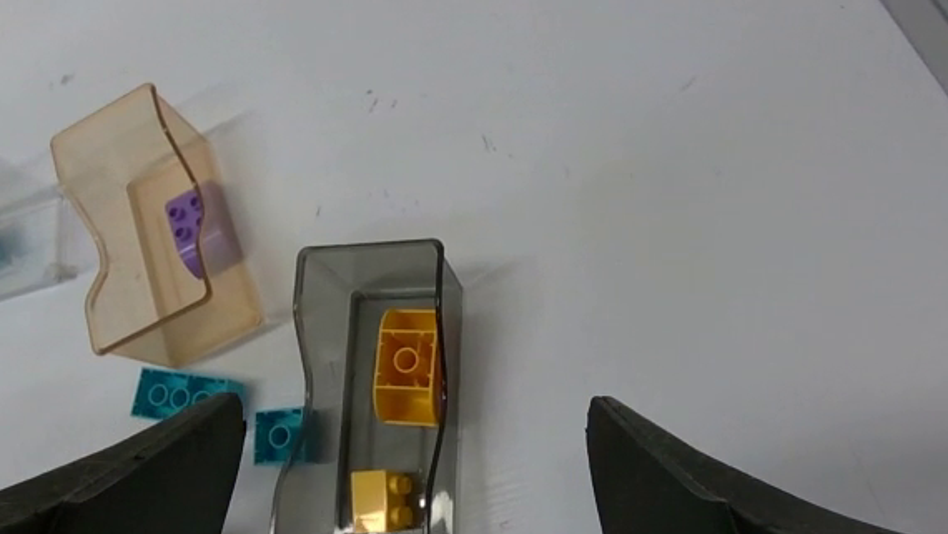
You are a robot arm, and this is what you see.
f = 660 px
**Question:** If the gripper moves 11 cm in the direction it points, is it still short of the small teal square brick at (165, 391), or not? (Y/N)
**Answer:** Y.

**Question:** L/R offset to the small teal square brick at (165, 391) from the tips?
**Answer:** Left 16.4 cm.

